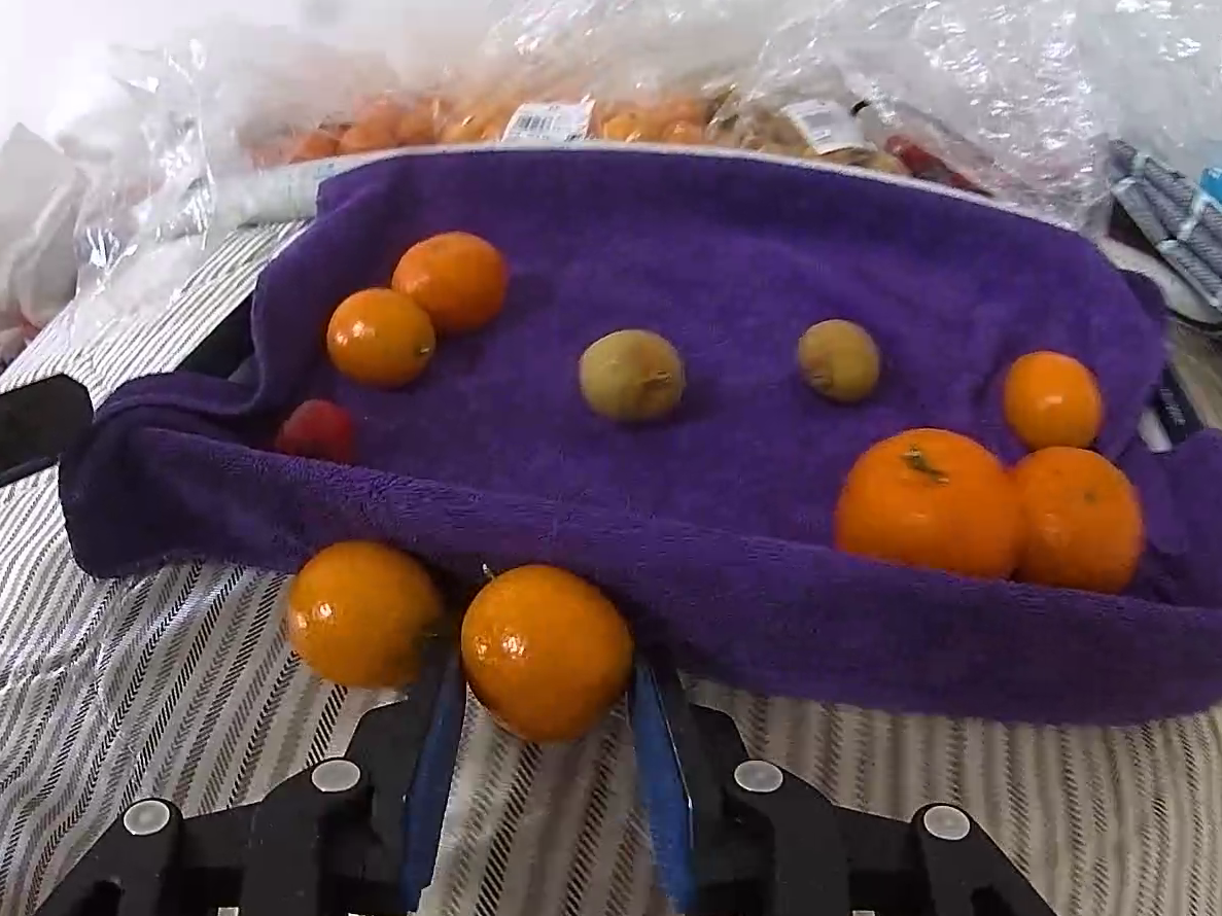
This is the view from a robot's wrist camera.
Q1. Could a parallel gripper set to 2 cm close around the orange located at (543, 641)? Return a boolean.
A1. false

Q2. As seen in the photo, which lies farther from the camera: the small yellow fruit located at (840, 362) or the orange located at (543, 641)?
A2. the small yellow fruit

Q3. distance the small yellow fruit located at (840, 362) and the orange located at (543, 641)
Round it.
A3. about 5 in

